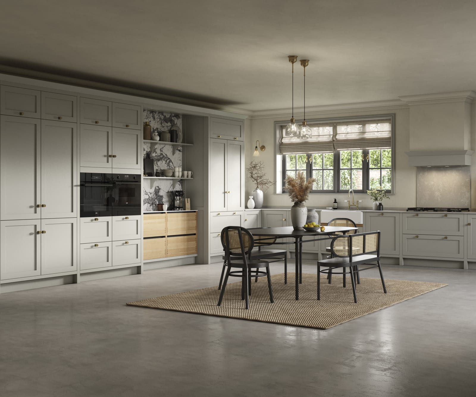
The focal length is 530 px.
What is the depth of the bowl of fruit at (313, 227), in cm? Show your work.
Endpoints: (303, 227), (325, 227)
Actual span ≈ 25.3 cm
Span in the image = 325 - 303 = 22 px
Depth = focal length × actual span / span in the image = 530 × 25.3 / 22 = 609.5 cm
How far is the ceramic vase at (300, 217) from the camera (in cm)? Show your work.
Endpoints: (299, 203), (299, 230)
Actual span ≈ 31.5 cm
Span in the image = 230 - 203 = 27 px
Depth = focal length × actual span / span in the image = 530 × 31.5 / 27 = 618.3 cm
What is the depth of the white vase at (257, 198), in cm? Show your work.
Endpoints: (256, 189), (260, 208)
Actual span ≈ 36.3 cm
Span in the image = √((260 - 256)² + (208 - 189)²) = 19 px
Depth = focal length × actual span / span in the image = 530 × 36.3 / 19 = 1012.6 cm
